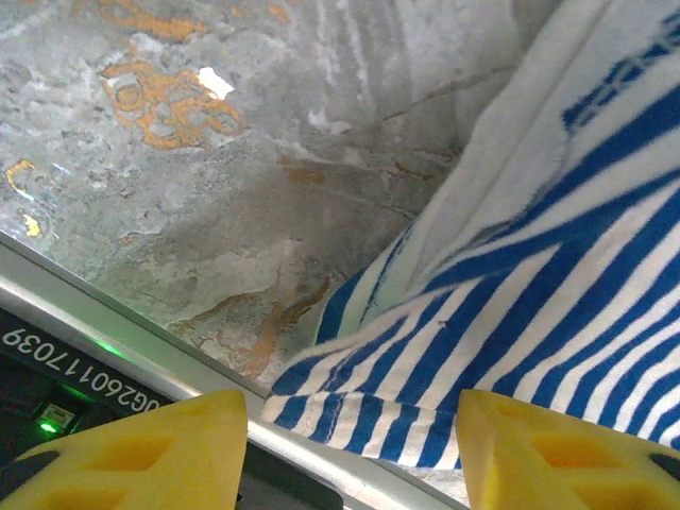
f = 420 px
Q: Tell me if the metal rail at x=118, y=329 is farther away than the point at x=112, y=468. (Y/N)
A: Y.
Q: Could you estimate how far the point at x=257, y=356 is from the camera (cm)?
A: It's about 11.0 cm away.
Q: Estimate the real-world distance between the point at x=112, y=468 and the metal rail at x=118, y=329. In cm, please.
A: About 5.4 cm, straight-line.
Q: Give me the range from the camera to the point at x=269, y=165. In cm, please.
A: Its depth is about 8.0 cm.
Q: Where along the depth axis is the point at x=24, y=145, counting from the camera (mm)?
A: Depth: 82 mm.
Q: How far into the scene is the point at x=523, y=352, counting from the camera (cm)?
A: Roughly 9.5 cm from the viewpoint.
